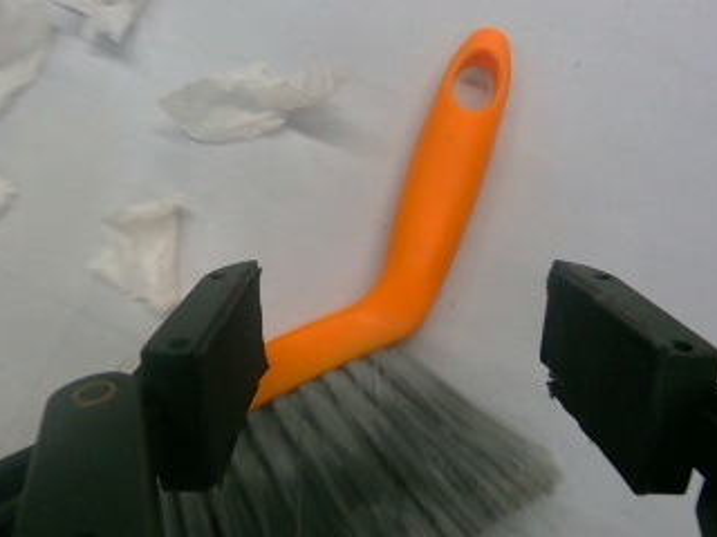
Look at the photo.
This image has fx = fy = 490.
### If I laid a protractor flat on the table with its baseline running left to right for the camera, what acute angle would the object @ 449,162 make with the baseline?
Around 59 deg.

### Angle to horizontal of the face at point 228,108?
Around 4 deg.

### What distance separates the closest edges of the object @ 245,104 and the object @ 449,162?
Around 37 mm.

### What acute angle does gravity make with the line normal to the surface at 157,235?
Around 39 deg.

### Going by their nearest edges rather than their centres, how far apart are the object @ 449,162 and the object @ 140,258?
Around 41 mm.

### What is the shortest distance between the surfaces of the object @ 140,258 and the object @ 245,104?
Around 25 mm.

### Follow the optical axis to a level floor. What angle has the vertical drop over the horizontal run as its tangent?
Around 77 deg.

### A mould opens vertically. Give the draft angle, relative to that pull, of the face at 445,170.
Around 88 deg.

